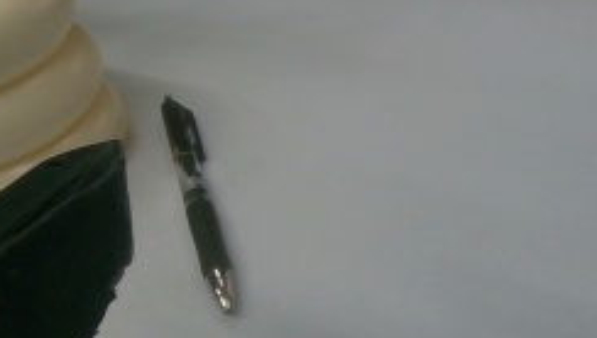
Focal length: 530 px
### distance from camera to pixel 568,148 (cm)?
22.8 centimeters

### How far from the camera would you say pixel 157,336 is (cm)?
19.6 centimeters

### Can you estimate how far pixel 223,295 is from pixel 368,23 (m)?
0.213 meters

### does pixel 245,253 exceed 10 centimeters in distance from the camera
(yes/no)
yes

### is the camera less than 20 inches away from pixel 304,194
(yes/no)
yes

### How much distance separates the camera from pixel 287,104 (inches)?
11.3 inches

